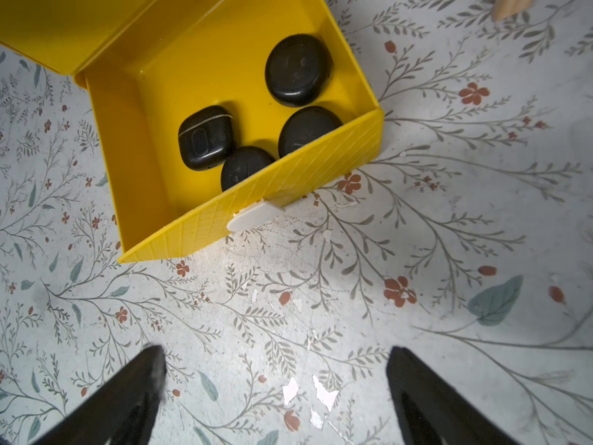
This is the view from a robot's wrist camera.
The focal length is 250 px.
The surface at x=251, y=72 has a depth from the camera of 22 centimetres.
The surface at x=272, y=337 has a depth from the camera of 20 centimetres.
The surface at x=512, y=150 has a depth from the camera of 16 centimetres.
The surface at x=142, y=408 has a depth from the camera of 8 centimetres.
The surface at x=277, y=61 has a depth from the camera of 19 centimetres.
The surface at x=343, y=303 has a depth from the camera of 18 centimetres.
